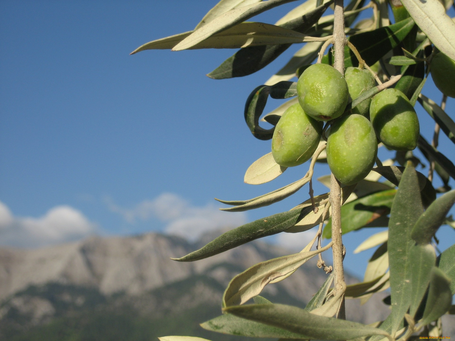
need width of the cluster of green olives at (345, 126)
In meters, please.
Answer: ~0.048 meters.
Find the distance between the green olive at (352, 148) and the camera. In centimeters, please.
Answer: ~20.5 centimeters.
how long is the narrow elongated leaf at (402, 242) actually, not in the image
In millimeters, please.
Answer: ~54 millimeters.
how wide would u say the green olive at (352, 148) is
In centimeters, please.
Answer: ~1.6 centimeters.
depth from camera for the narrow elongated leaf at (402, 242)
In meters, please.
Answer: ~0.198 meters.
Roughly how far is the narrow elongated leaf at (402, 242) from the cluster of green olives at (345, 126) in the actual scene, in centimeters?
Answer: ~4.2 centimeters.
